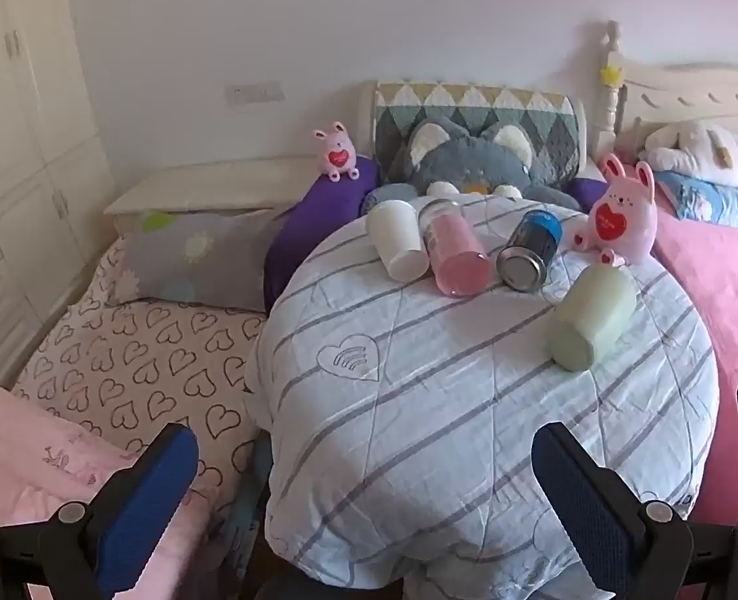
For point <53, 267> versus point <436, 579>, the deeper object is point <53, 267>.
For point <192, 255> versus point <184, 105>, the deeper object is point <184, 105>.
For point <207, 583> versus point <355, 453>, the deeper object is point <207, 583>.
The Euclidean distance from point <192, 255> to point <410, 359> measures 96 cm.
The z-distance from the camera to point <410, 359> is 40 cm.
